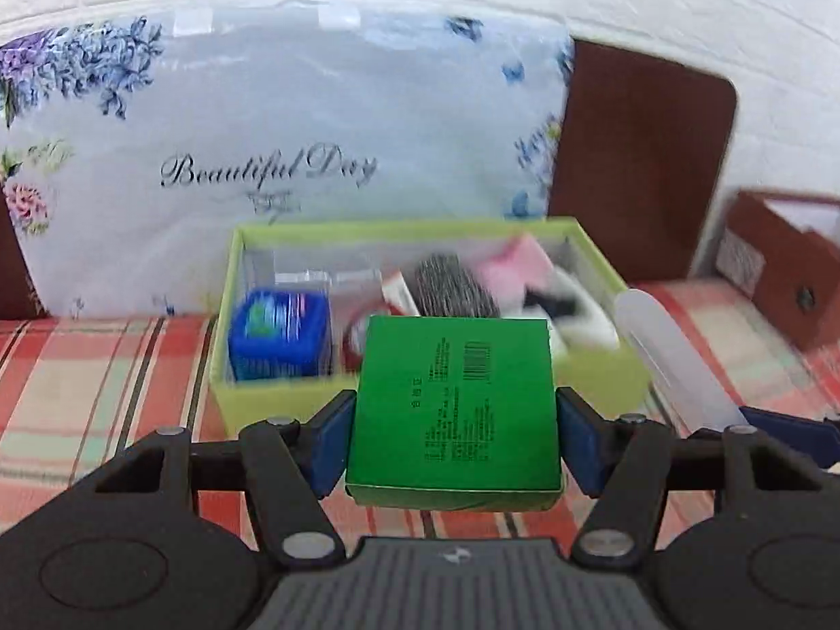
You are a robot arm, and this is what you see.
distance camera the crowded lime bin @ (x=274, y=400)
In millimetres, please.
248
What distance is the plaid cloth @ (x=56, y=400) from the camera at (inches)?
11.5
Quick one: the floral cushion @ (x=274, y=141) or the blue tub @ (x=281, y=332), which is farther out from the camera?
floral cushion
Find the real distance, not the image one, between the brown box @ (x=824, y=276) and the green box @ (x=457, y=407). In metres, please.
0.464
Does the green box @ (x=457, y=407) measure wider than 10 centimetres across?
no
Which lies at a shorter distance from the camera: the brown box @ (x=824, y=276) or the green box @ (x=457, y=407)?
green box
